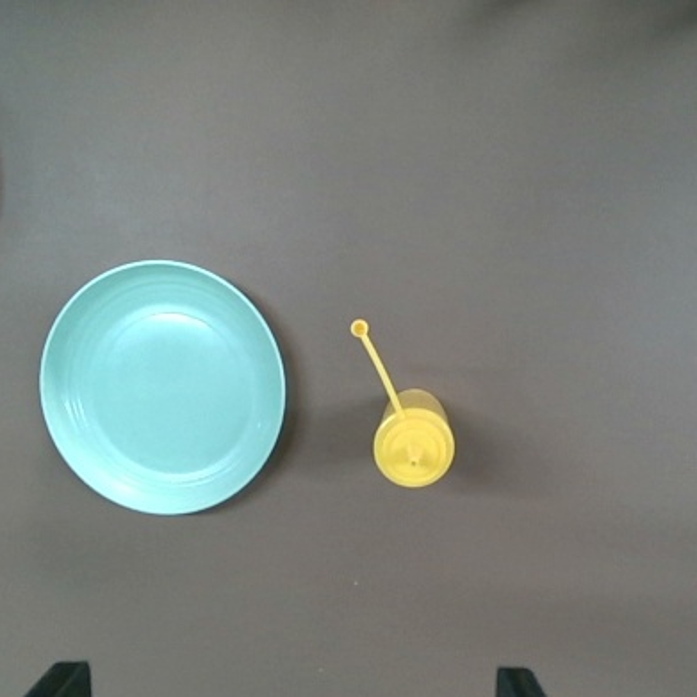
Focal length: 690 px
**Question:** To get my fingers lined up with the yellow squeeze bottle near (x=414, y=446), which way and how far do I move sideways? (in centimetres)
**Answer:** 5.3 centimetres to the right

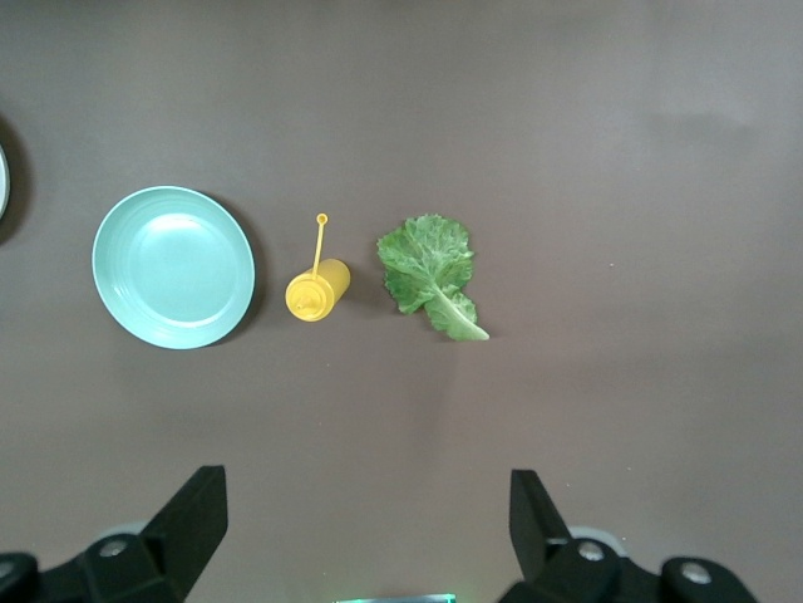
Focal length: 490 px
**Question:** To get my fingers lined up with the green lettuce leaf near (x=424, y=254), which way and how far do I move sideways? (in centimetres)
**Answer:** 3.9 centimetres to the right

